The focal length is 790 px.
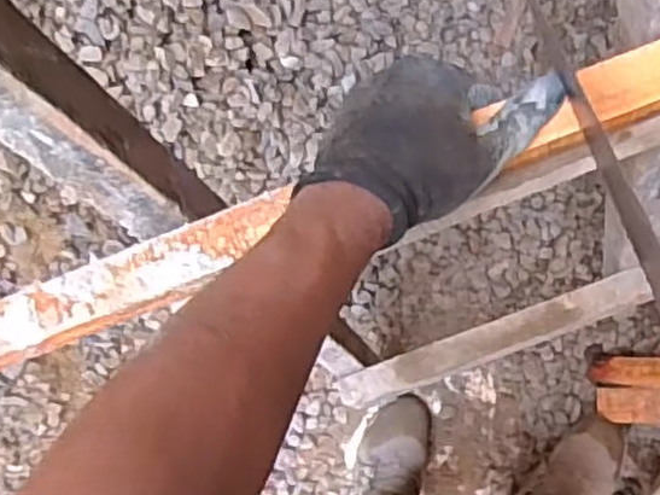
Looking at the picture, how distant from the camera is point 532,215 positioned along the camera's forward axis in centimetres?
122.2

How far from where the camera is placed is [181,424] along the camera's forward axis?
0.307 m

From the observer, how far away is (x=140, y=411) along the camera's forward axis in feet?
0.999

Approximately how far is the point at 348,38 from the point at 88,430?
2.929 ft

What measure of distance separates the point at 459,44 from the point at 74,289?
2.612 ft

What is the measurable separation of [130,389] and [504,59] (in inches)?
39.71

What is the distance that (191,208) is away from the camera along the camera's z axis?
1.805ft

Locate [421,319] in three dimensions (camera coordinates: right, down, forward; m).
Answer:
(0.152, 0.115, 1.260)

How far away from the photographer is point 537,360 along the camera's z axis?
1242 millimetres

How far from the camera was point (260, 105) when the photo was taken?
1069 millimetres

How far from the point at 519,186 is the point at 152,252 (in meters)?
0.252

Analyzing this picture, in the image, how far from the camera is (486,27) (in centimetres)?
117.0

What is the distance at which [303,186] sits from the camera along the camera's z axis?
0.442 meters

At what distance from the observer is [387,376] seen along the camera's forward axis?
1008 mm

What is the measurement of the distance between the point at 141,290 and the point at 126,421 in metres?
0.235

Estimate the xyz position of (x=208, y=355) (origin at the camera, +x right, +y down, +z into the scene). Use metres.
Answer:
(-0.048, 0.044, 0.329)

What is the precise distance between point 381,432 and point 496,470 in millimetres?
198

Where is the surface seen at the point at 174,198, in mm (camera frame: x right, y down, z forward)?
(-99, -32, 529)
